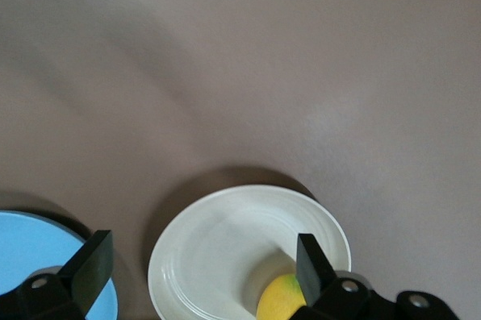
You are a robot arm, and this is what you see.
Prompt: how far to strafe and how far to raise or lower to aim at the lemon at (282, 299)
I need it in inches. Format: JSON Use signs: + is right and down.
Response: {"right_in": 2.4, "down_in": 4.1}

Prompt: Say how far the tool tip is from the beige plate at (206, 255). I need it in inches. Format: JSON
Response: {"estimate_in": 6.2}

Prompt: If we only count the gripper's forward direction, how far is the lemon at (282, 299) from the fingertips? I need it in inches. Format: JSON
Response: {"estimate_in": 4.4}

